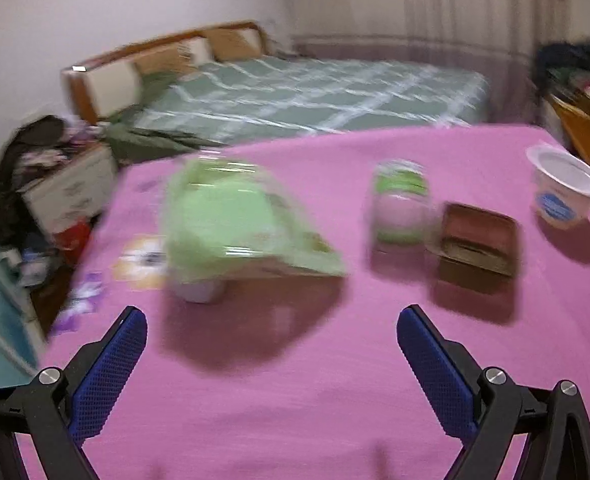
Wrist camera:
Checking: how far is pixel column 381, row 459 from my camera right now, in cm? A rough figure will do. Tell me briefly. Pixel column 381, row 459 sits 12 centimeters from the camera.
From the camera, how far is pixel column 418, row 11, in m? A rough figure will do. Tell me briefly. Pixel column 418, row 11 lies at roughly 2.16 meters from the camera.
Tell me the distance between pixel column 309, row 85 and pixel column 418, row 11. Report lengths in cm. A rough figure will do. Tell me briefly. The distance separating pixel column 309, row 85 and pixel column 418, row 11 is roughly 180 centimeters.
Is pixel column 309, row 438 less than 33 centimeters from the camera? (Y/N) Y
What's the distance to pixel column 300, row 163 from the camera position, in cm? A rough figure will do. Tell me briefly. Measured from the camera, pixel column 300, row 163 is 34 centimeters away.
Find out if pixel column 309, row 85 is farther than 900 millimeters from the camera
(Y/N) Y
